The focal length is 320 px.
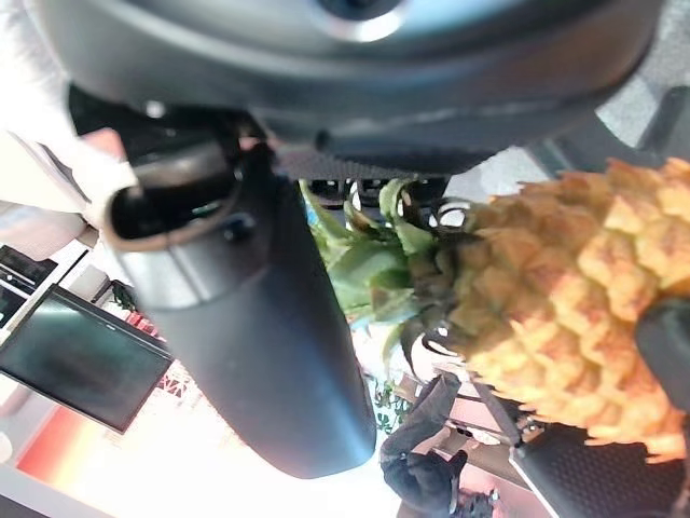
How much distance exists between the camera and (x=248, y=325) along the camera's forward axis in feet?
0.20

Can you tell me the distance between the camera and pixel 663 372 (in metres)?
0.10

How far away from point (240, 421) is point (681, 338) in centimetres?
12.5

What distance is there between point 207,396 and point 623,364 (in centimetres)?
12.7

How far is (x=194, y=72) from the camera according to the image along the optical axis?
0.04 meters

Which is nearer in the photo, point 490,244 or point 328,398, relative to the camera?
point 328,398

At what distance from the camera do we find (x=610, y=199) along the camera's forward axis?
109 millimetres

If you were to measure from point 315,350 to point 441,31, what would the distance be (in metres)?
0.06

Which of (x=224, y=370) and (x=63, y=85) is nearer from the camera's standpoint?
(x=224, y=370)

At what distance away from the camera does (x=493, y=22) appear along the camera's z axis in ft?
0.14

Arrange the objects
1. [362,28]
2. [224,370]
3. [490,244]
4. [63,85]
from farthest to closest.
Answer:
[490,244] > [63,85] > [224,370] > [362,28]

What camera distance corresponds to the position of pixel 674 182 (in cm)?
10.6

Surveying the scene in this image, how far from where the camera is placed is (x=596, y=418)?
11.1 centimetres

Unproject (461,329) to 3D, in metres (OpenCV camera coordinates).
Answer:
(0.046, 0.023, 0.124)

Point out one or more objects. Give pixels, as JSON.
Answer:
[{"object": "green leaves", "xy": [372, 254]}]

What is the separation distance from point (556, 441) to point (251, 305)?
18.0cm

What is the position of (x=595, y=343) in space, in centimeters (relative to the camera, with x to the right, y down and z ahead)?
(8.4, 2.5, 10.6)

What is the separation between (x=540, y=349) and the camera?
11.1 cm
